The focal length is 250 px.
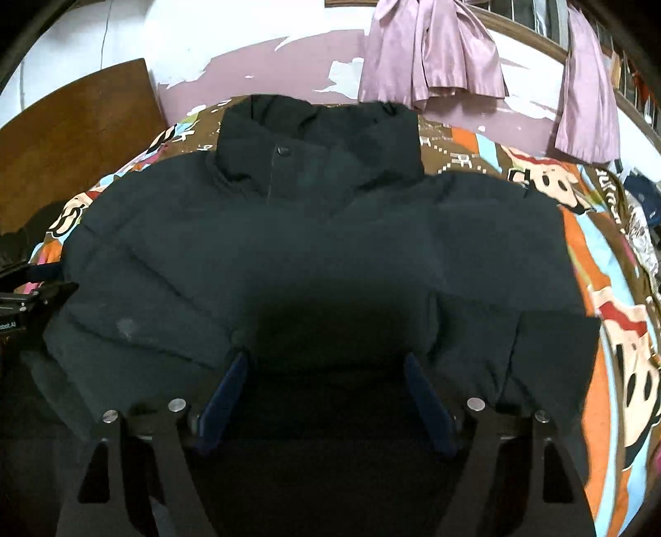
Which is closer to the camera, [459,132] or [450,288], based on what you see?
[450,288]

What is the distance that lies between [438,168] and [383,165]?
0.10 m

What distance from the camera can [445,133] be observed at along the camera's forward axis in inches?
20.49

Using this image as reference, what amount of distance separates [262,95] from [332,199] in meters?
0.17

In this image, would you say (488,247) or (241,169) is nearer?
(488,247)

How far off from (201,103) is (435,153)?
1.11 meters

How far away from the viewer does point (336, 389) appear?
11.0cm

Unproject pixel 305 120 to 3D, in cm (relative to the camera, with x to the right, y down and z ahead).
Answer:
(-2.6, -19.9, 25.6)

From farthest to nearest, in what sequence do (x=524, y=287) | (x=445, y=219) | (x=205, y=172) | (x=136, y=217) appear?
(x=205, y=172)
(x=136, y=217)
(x=445, y=219)
(x=524, y=287)

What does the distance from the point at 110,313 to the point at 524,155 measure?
38.78 inches

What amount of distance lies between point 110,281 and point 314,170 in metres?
0.21

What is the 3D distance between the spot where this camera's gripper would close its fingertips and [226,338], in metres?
0.06

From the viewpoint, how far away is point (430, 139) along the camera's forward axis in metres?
0.30

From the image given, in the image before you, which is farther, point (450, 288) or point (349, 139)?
point (349, 139)

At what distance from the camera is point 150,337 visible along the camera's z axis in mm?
130

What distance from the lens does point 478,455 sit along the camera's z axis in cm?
4.8

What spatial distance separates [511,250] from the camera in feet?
0.44

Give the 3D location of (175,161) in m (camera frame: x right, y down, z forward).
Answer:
(-0.197, -0.163, 0.256)

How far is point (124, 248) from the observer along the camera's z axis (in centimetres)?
17.3

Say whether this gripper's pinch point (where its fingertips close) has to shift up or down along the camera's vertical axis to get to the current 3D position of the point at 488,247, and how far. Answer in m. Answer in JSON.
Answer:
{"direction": "up", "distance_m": 0.063}

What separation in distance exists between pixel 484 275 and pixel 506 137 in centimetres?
92.7

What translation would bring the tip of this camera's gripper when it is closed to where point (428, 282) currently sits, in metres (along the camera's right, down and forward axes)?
(0.055, -0.039, 0.004)

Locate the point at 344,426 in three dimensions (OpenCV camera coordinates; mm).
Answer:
(7, 56, 92)

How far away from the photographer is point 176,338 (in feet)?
0.43

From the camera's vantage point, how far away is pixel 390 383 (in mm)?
110

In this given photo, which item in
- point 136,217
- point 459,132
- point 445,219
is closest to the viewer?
point 445,219

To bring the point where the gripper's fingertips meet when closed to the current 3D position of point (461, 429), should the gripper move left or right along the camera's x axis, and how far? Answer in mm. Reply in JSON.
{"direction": "right", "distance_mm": 42}
